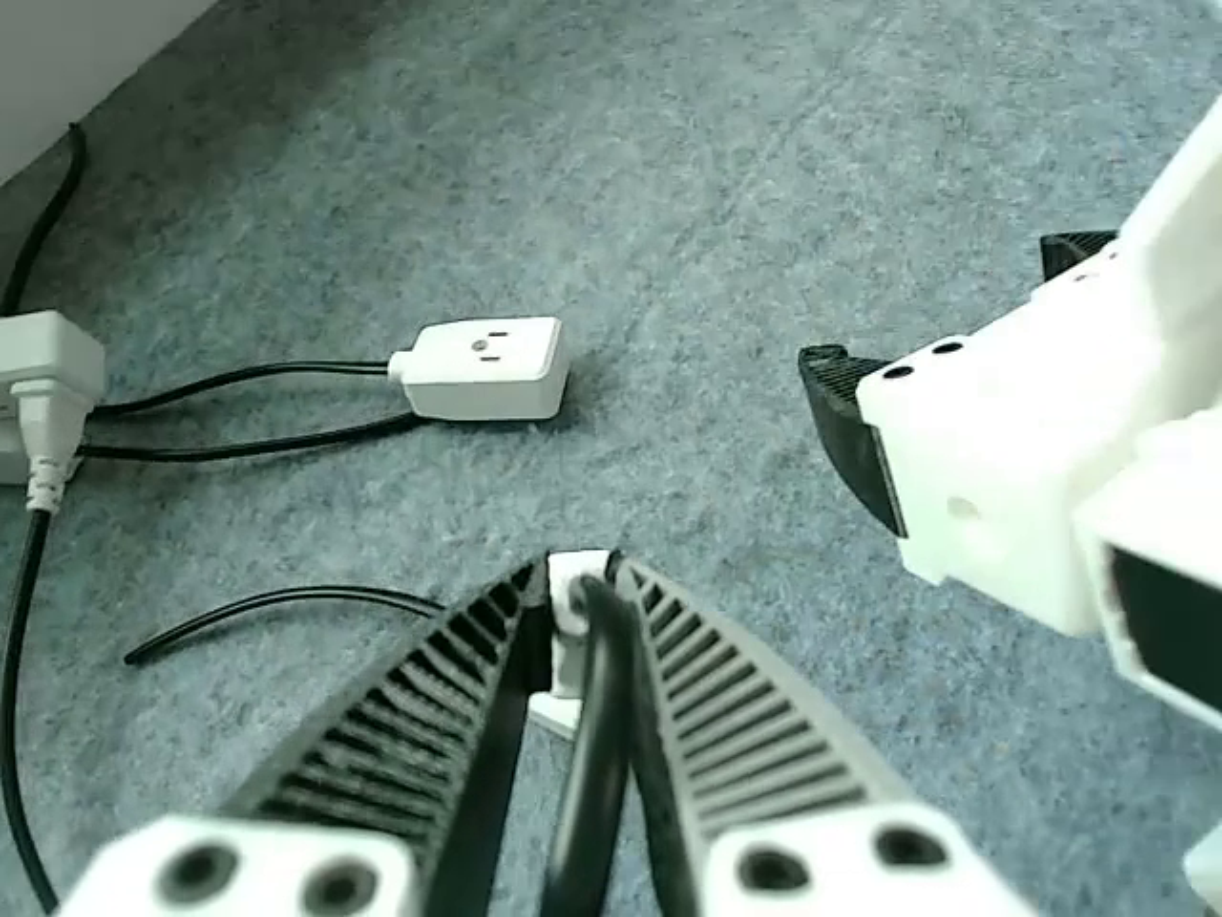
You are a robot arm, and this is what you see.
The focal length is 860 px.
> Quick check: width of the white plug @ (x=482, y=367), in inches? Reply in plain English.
The span of the white plug @ (x=482, y=367) from edge to edge is 1.3 inches.
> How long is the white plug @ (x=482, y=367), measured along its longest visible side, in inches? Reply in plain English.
The span of the white plug @ (x=482, y=367) along its longest direction is 2.3 inches.
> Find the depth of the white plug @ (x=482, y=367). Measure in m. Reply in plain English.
The white plug @ (x=482, y=367) appears at a camera distance of 0.269 meters.
